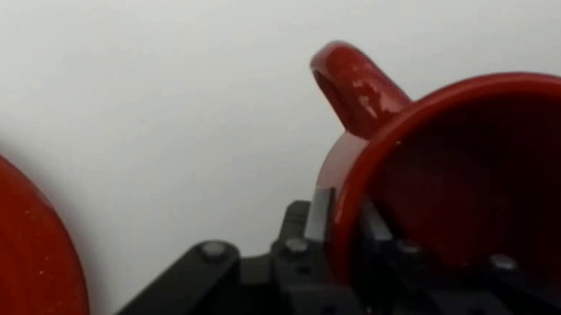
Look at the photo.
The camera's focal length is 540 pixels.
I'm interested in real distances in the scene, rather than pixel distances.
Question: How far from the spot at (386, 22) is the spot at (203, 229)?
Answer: Somewhere around 18.5 cm.

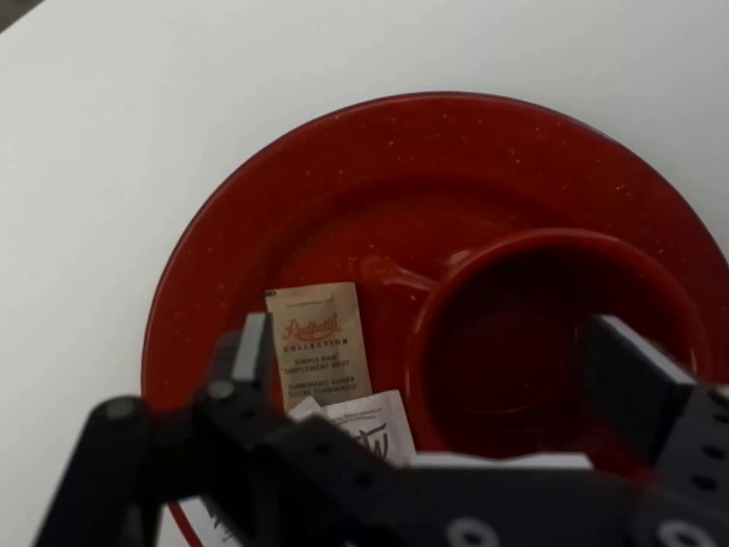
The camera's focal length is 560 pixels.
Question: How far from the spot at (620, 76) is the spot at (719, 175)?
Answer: Somewhere around 6.2 cm.

